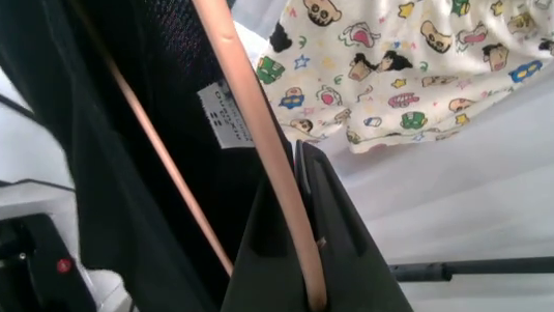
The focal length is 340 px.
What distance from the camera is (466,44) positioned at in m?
0.453

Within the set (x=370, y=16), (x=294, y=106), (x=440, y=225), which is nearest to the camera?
(x=370, y=16)

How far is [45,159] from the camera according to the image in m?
0.964

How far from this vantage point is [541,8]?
40.7cm

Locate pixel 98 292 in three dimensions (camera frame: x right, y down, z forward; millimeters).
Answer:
(-410, 314, 737)

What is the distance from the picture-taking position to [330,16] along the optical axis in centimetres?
41.3

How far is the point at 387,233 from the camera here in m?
1.209

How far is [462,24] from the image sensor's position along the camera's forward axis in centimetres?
41.7

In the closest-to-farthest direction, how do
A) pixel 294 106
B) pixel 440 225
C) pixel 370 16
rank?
pixel 370 16 < pixel 294 106 < pixel 440 225

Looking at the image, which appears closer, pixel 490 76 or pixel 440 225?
pixel 490 76

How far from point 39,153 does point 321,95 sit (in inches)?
34.86

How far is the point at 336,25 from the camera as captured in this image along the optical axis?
1.398 ft

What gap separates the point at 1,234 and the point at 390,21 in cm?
89.6

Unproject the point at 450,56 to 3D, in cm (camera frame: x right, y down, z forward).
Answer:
(23.6, -13.5, 45.9)

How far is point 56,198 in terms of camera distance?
77.3 cm

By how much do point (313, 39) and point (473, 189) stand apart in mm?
697

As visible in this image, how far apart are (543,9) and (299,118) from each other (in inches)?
14.63

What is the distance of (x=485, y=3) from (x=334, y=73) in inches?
7.94

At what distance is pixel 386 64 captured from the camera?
49.5 centimetres

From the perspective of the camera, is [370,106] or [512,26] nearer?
[512,26]

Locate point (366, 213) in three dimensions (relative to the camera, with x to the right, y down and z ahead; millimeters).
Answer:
(335, 216, 1266)

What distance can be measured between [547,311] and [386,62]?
63.8cm
